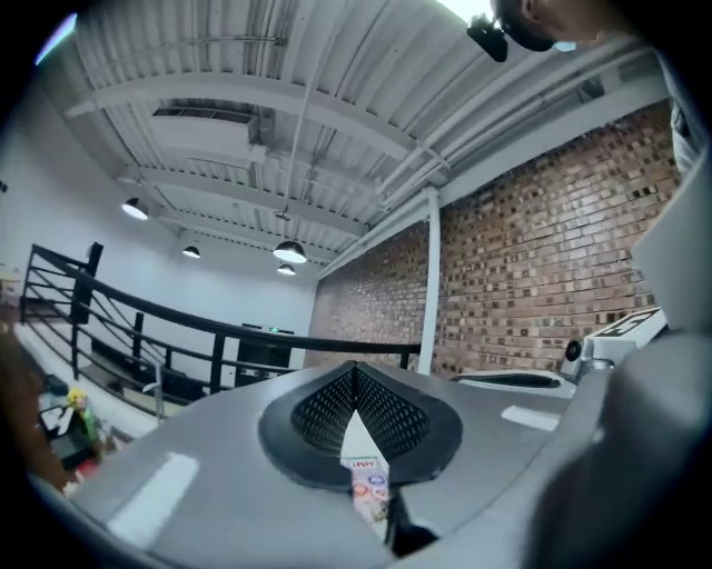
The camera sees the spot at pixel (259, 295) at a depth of 493.7 centimetres.
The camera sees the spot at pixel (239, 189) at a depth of 234.1 centimetres.
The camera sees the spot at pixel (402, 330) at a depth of 176.9 centimetres.
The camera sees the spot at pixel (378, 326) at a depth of 219.9 centimetres.
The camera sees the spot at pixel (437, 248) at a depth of 138.8 centimetres.
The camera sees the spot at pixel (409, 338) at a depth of 163.6 centimetres.
